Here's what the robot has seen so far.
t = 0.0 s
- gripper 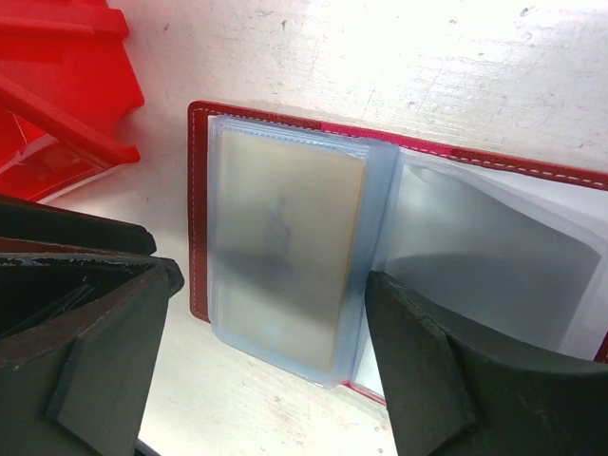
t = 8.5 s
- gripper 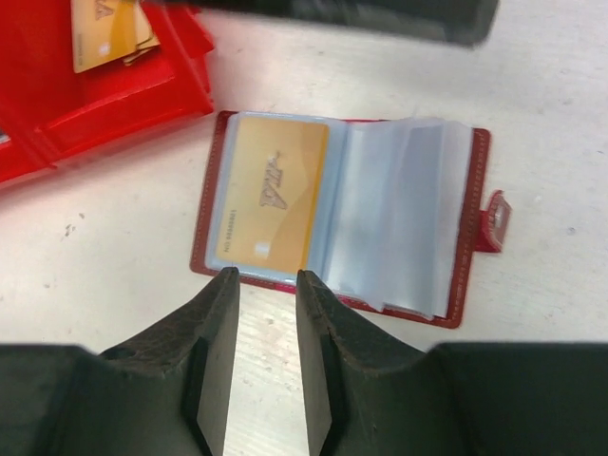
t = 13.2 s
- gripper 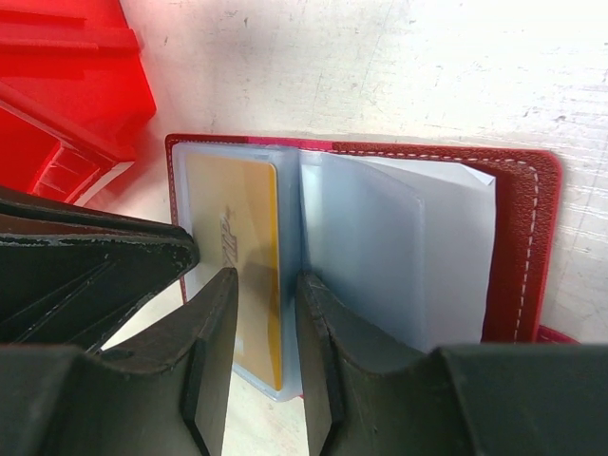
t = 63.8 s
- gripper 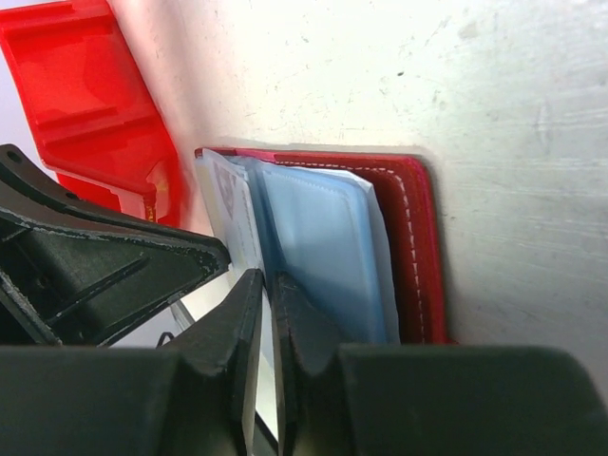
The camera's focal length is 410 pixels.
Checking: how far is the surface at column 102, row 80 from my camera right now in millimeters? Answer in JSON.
{"value_mm": 267}

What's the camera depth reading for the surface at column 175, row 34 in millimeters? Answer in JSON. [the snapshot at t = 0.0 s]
{"value_mm": 161}

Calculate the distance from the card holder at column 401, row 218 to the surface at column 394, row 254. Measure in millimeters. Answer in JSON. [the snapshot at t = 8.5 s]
{"value_mm": 18}

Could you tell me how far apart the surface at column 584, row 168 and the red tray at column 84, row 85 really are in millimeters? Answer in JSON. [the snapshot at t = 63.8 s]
{"value_mm": 286}

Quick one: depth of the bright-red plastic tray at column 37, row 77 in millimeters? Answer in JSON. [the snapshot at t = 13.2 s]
{"value_mm": 154}

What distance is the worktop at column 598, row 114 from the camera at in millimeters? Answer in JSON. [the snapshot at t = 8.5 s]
{"value_mm": 210}

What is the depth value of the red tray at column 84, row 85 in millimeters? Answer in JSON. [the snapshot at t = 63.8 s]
{"value_mm": 260}

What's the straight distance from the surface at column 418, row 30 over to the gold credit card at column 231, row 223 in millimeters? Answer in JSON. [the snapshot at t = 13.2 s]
{"value_mm": 90}

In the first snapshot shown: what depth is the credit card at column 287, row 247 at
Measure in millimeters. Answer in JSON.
{"value_mm": 145}

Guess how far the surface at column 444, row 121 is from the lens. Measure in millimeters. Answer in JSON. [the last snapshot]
{"value_mm": 73}

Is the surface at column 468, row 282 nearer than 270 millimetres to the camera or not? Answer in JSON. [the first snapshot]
{"value": true}

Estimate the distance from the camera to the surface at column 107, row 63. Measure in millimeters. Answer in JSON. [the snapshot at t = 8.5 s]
{"value_mm": 287}

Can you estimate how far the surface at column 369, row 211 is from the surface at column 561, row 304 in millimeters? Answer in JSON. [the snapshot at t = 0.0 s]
{"value_mm": 64}

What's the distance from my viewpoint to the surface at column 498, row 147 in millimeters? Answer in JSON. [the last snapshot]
{"value_mm": 66}

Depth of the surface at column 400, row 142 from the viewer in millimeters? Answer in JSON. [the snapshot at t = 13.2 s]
{"value_mm": 115}

